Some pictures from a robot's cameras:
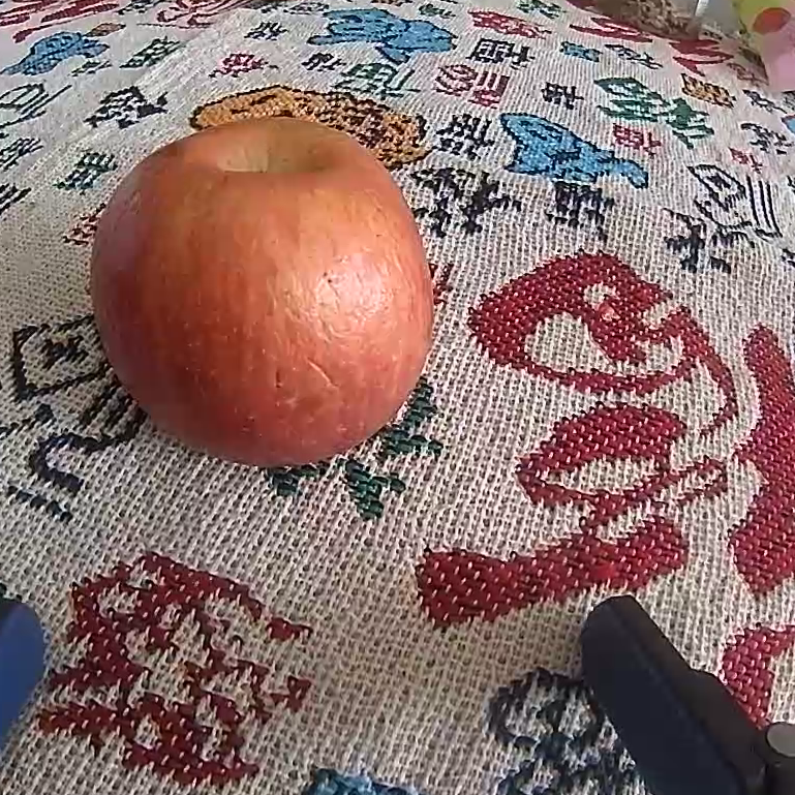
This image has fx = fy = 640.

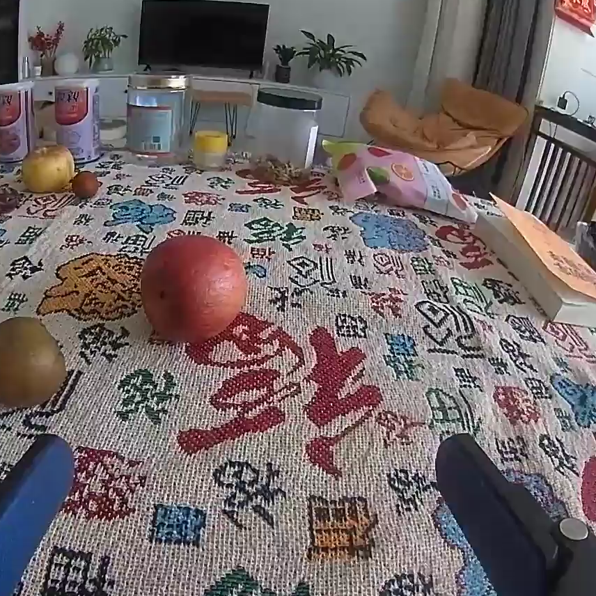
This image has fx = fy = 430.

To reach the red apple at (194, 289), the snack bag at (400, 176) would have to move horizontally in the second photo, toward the left.
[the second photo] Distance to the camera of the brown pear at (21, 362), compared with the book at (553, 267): closer.
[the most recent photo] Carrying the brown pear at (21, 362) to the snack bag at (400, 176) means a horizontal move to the right in the frame.
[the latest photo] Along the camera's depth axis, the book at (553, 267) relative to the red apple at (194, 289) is farther.
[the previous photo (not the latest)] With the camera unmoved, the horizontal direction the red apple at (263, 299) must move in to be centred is right.
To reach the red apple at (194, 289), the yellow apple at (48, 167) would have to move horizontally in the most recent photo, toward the right.
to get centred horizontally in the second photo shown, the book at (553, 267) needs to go left.
